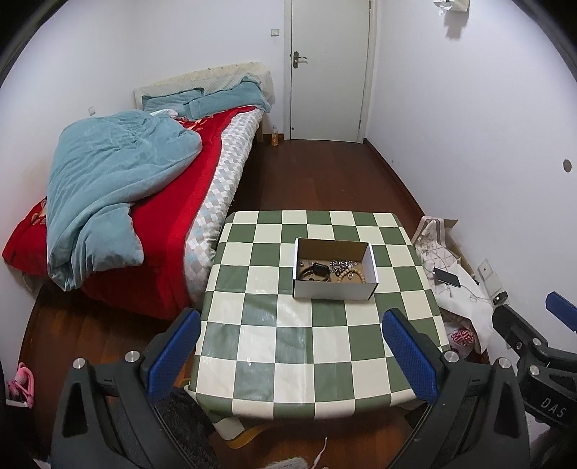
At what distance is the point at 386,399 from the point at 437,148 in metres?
1.392

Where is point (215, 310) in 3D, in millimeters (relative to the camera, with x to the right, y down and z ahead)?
(-168, 147, 463)

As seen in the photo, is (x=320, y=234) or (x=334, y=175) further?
(x=334, y=175)

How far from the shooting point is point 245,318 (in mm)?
453

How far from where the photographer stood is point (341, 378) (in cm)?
36.3

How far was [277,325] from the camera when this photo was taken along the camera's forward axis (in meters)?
0.445

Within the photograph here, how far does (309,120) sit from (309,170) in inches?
32.34

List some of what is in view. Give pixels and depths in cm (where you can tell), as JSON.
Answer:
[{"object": "wooden bead bracelet", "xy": [351, 276]}, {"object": "green-and-cream checkered table", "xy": [274, 346], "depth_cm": 41.1}, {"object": "black watch", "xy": [317, 271], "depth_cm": 52.7}, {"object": "bed", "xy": [144, 188], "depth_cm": 62.5}, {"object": "small open cardboard box", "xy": [334, 289], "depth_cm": 45.6}, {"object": "white door", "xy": [326, 69], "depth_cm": 172.7}]

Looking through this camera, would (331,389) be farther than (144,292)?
No

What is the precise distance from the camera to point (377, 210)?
1468 mm

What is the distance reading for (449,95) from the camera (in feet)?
2.648

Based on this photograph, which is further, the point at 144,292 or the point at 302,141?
the point at 302,141

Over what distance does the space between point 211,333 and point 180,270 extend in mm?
223

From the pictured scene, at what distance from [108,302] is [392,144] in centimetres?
226.8

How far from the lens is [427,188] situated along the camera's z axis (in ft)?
4.133

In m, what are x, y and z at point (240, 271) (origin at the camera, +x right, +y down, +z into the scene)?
(-0.123, 0.067, 0.540)

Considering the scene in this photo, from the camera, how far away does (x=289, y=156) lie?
6.635 feet

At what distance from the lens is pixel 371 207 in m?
1.487
